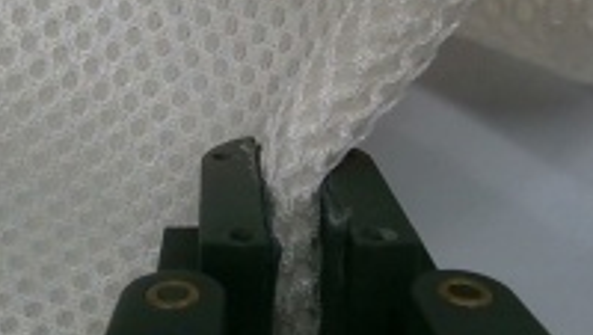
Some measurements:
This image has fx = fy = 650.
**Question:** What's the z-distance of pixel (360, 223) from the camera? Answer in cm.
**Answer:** 8.2 centimeters

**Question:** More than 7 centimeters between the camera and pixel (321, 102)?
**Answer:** yes

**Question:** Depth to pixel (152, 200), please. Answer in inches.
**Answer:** 5.3 inches

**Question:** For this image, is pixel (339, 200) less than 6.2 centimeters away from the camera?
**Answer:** no

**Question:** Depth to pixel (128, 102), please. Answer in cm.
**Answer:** 13.3 centimeters

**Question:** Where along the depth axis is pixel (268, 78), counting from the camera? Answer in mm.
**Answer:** 134 millimeters

